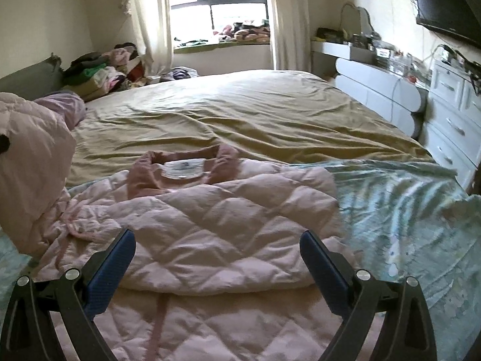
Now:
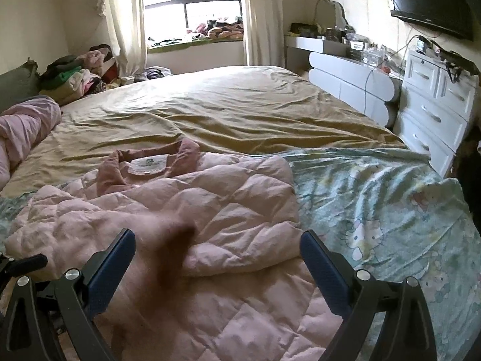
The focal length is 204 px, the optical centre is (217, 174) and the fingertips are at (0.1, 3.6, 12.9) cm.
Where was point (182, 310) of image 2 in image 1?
[226, 328]
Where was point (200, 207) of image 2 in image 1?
[245, 219]
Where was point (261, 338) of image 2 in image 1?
[306, 356]
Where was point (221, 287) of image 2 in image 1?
[267, 304]
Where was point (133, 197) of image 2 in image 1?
[170, 202]
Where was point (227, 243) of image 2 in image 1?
[274, 258]
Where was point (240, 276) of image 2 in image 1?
[286, 293]
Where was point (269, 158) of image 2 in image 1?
[312, 169]
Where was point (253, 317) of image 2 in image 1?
[298, 333]
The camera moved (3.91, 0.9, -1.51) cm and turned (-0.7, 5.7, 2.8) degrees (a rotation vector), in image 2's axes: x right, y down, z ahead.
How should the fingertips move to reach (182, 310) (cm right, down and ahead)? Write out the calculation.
Same point in image 1: (226, 328)
Lens distortion: too large to triangulate
Depth ≈ 19.3 cm
Right of the camera ≈ -4.0 cm
Down from the camera ≈ 15.5 cm
From the fingertips = (right, down, depth) − fingertips = (-4.0, 15.5, 19.3) − (0.1, 3.6, 12.9) = (-4.1, 11.9, 6.4) cm
Between the fingers? no
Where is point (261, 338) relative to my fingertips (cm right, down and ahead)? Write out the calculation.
Same point in image 1: (306, 356)
Lens distortion: too large to triangulate
Depth ≈ 15.5 cm
Right of the camera ≈ 4.5 cm
Down from the camera ≈ 16.9 cm
From the fingertips = (right, down, depth) − fingertips = (4.5, 16.9, 15.5) − (0.1, 3.6, 12.9) = (4.4, 13.3, 2.6) cm
Between the fingers? no
